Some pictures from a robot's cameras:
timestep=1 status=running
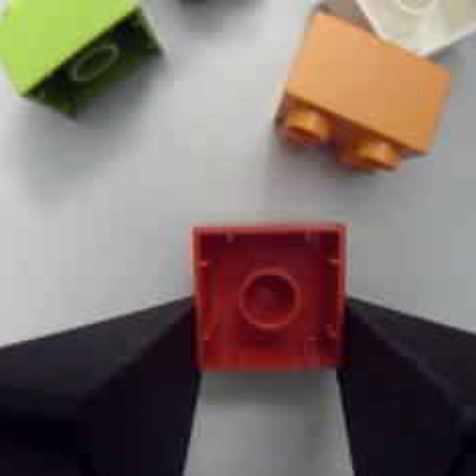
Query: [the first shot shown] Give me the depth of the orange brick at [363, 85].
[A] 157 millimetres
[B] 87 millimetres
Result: [B]
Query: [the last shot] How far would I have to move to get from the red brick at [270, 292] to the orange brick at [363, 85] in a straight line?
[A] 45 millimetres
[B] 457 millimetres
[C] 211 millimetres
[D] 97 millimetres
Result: [A]
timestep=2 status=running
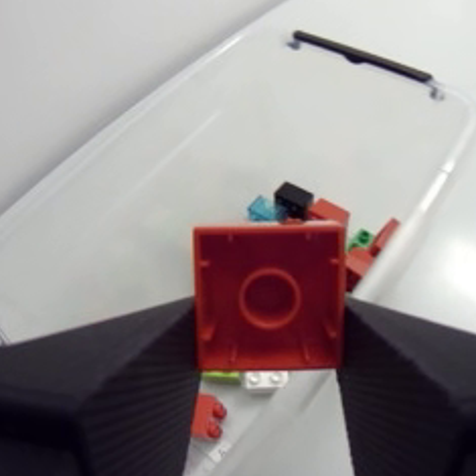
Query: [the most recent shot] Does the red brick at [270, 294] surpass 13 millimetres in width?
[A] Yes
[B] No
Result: [A]
